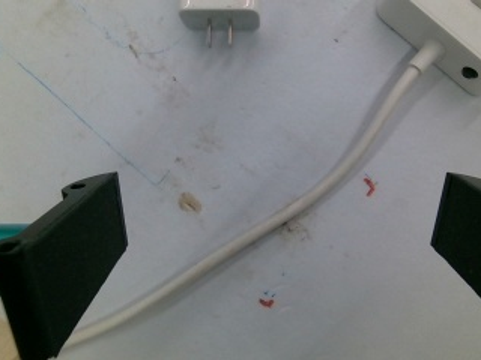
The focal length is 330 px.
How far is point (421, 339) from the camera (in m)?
0.198
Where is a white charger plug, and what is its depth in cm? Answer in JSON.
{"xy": [211, 15], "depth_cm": 18.8}
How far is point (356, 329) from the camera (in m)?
0.200
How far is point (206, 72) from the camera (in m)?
0.208
